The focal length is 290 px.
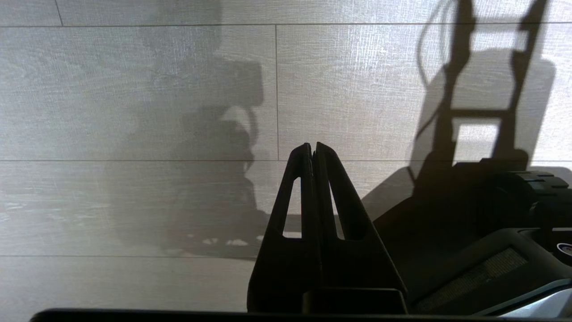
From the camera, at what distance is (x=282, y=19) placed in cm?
38.3

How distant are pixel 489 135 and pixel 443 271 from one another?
0.790 ft

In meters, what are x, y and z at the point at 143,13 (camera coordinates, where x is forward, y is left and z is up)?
(0.384, 0.190, 0.201)

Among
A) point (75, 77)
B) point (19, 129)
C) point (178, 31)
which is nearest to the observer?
point (178, 31)

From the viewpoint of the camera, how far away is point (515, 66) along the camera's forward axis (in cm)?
39.9

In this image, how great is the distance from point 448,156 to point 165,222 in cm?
48.9

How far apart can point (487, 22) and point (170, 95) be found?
44.5 centimetres

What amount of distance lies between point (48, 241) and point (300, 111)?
0.536 meters

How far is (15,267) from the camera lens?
57.5 cm

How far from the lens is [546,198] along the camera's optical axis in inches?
14.29

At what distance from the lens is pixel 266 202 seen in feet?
1.627

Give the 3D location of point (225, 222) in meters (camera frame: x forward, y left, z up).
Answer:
(0.516, 0.109, -0.103)

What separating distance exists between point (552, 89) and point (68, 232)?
0.828 metres

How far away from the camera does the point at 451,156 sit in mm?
455

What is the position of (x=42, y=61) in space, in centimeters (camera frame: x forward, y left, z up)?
(41.2, 34.8, 14.8)

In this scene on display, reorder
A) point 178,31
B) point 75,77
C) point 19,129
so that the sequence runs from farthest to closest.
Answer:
point 19,129 → point 75,77 → point 178,31

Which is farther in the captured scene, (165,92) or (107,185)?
(107,185)

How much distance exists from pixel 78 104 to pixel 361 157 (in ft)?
1.445

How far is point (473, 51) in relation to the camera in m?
0.393

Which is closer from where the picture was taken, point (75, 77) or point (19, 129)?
point (75, 77)

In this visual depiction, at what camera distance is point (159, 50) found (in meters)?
0.402

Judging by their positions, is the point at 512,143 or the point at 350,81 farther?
the point at 512,143

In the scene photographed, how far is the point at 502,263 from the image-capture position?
0.282m
